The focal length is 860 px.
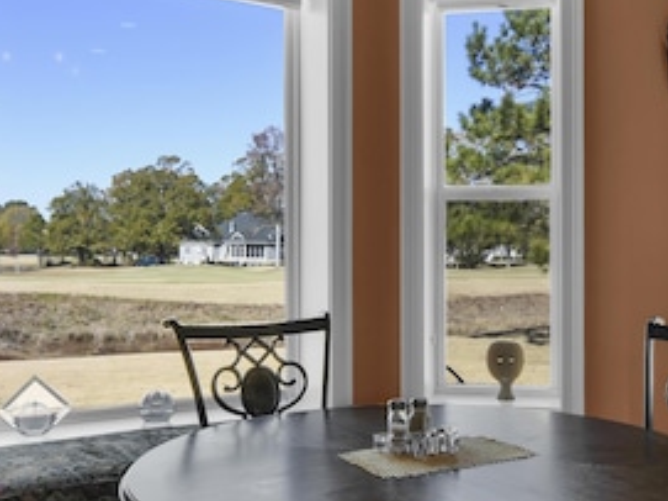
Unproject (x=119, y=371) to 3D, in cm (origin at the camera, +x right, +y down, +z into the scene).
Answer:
(-78, 44, 326)

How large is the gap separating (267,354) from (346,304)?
660mm

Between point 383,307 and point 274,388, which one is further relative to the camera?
point 383,307

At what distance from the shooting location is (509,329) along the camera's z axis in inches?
139

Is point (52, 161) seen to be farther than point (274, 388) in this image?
Yes

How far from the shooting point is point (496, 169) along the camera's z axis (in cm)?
352

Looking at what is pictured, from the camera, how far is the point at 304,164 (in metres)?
3.53

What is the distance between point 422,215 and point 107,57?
1.33 metres

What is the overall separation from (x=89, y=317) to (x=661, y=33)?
8.11 feet

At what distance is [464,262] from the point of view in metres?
3.53

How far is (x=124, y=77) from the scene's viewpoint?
3.28 metres

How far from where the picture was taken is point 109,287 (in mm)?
3255

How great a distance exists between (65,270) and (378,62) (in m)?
1.42

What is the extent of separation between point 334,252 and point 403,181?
15.7 inches

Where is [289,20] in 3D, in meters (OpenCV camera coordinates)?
(-0.17, -0.94, 3.55)

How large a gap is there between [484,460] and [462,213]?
5.89 feet

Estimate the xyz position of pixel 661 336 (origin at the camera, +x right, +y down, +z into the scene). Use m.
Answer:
(0.99, 0.26, 2.52)

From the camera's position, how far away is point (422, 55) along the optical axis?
3.43 meters

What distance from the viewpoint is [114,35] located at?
3261 mm

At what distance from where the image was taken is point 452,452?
1.89m
